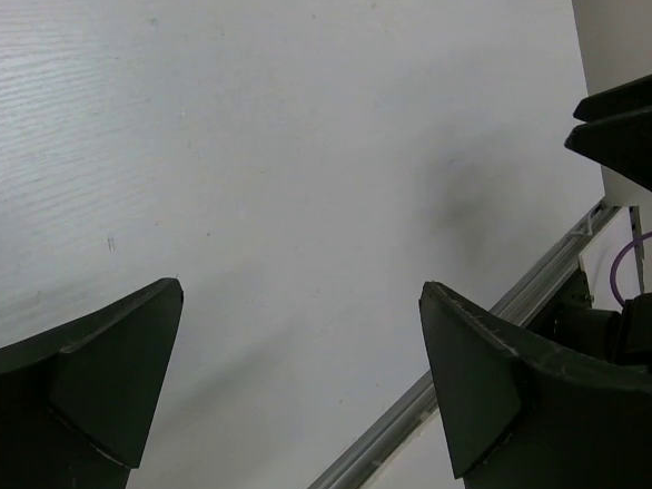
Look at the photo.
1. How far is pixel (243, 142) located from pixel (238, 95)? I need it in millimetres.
roughly 28 mm
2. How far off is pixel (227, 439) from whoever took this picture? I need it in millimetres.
roughly 257 mm
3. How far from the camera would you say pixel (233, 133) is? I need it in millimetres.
roughly 259 mm
